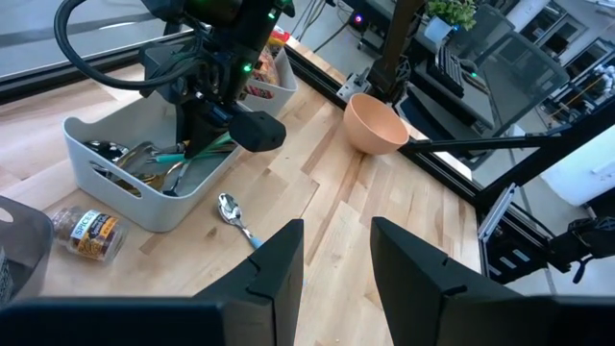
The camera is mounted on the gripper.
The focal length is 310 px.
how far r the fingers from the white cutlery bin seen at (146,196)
Around 25.1 centimeters, I'd say.
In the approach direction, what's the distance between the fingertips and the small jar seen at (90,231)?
14.6 centimeters from the fingertips.
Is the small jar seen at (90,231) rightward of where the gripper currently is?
No.
